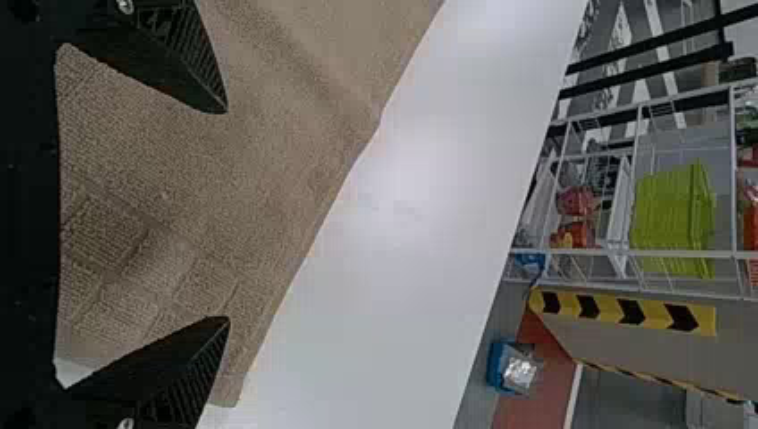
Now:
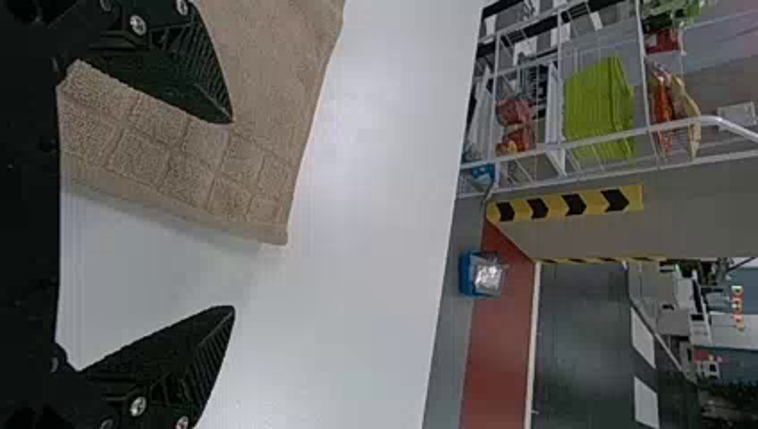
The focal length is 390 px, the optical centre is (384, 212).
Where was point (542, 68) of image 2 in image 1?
[613, 159]
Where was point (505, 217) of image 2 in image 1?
[549, 308]
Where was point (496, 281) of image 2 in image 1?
[527, 379]
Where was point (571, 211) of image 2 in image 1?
[626, 319]
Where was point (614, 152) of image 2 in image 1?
[686, 269]
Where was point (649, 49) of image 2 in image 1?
[743, 162]
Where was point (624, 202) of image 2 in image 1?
[693, 324]
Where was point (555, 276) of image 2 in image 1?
[597, 383]
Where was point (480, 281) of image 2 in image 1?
[509, 375]
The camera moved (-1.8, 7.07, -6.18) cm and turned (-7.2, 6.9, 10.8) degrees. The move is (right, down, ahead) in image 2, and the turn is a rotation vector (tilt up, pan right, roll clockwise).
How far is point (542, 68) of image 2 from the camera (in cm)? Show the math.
Same point in image 1: (613, 159)
Lens distortion: small
Corrected for the turn = (613, 159) rotated by (7.2, -6.9, -10.8) degrees = (542, 76)
Disparity in y = 76 − 68 = 8 px, too small to triangulate
Depth ≈ 208.1 cm
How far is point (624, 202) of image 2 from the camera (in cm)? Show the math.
Same point in image 1: (693, 324)
Lens distortion: small
Corrected for the turn = (693, 324) rotated by (7.2, -6.9, -10.8) degrees = (628, 217)
Disparity in y = 217 − 202 = 15 px
Pixels from centre = 217 − 212 = 5 px
Depth = (focal length × move down − pixels from centre × move ahead) ÷ disparity = (390 × 7.07 − 5 × (-6.18)) ÷ 15 = (2757.3 − (-30.9)) ÷ 15 = 2788.2 ÷ 15 = 185.9 cm
